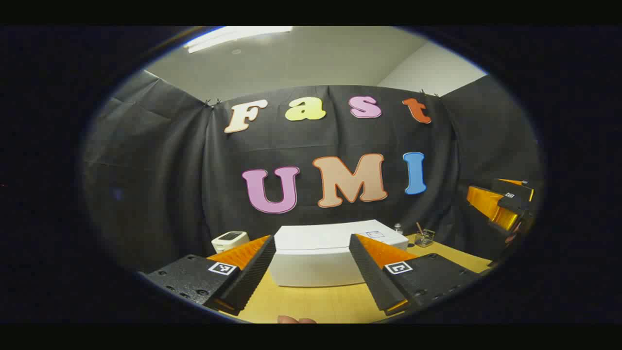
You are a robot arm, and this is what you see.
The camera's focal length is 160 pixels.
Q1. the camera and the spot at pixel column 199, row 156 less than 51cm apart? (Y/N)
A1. N

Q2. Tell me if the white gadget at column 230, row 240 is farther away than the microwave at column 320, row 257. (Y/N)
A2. Y

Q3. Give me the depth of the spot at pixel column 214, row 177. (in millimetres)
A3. Depth: 747mm.

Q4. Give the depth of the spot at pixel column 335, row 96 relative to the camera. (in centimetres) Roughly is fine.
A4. 75cm or so.

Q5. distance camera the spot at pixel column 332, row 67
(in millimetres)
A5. Maybe 1419mm.

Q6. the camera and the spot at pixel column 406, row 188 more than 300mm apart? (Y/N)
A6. Y

